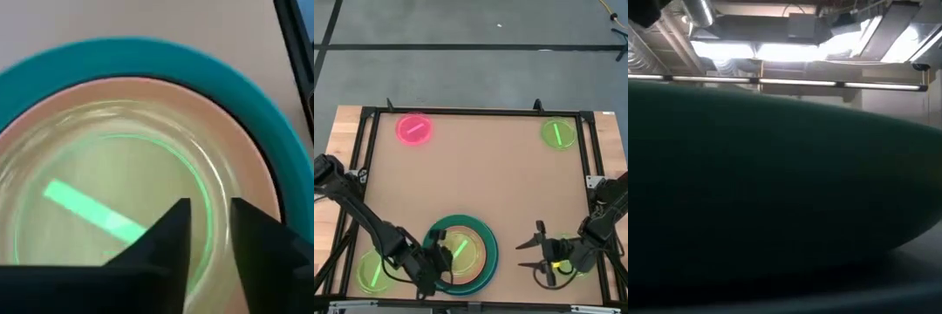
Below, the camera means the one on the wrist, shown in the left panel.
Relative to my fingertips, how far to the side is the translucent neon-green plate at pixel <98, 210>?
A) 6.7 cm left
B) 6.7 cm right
A
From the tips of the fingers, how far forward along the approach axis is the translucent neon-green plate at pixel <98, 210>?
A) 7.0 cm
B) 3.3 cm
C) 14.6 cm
A
